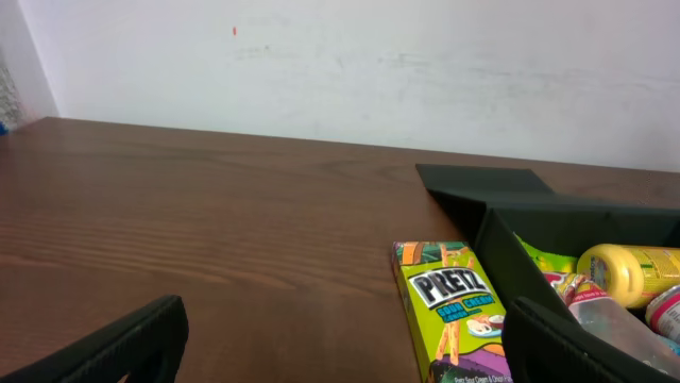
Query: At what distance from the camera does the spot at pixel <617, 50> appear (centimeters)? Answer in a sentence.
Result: It's about 52.8 cm away.
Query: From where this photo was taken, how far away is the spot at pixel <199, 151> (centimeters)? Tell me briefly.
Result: Close to 55.5 cm.
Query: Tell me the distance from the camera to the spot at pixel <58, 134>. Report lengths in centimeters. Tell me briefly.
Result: 57.4 cm, roughly.
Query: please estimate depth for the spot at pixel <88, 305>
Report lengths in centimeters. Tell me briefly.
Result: 29.1 cm or so.
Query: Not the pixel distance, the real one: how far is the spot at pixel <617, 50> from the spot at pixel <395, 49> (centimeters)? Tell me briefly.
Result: Close to 34.2 cm.
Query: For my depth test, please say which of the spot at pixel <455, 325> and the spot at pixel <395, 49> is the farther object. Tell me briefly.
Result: the spot at pixel <395, 49>
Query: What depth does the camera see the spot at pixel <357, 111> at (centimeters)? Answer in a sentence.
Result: The depth is 60.4 cm.
